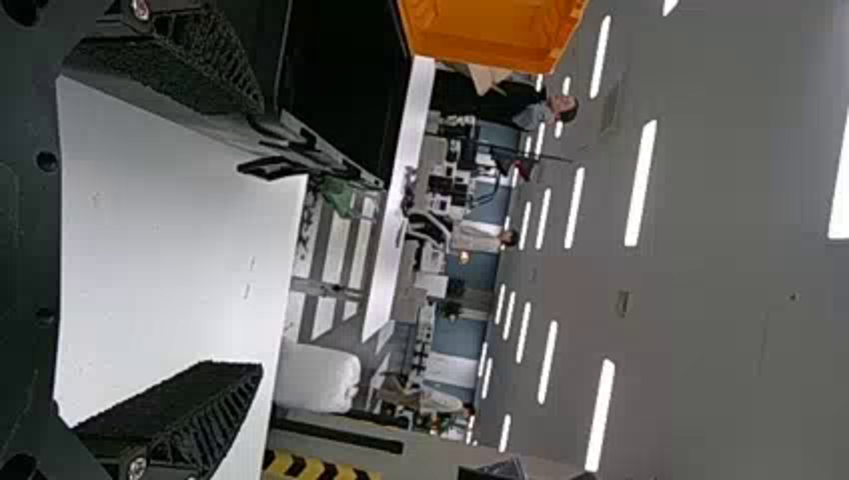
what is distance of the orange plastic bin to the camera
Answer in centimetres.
52.7

